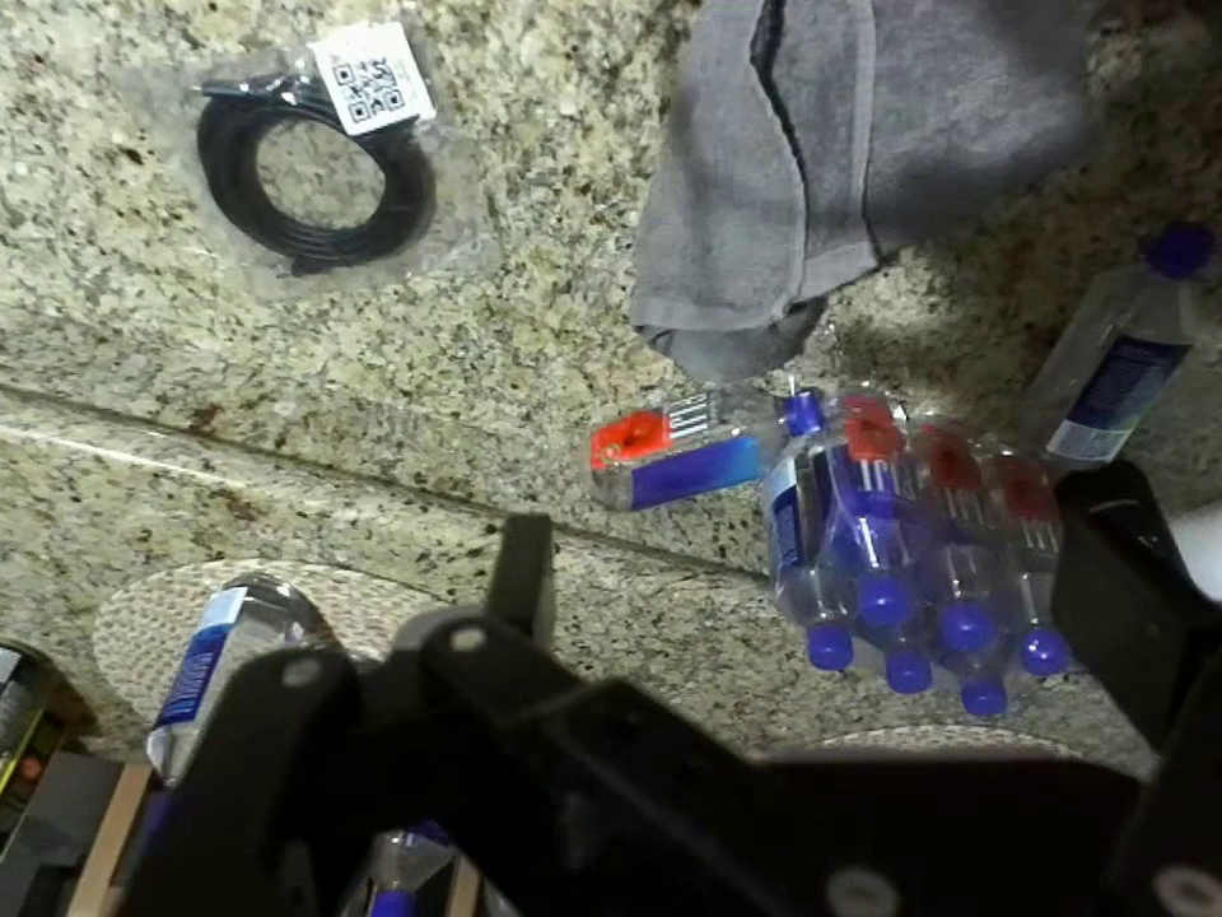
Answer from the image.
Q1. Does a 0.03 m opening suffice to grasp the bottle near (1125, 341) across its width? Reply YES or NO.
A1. NO

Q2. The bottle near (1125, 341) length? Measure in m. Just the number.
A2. 0.176

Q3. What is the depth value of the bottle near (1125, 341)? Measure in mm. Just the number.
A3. 580

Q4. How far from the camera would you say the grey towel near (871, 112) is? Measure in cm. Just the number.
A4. 48.6

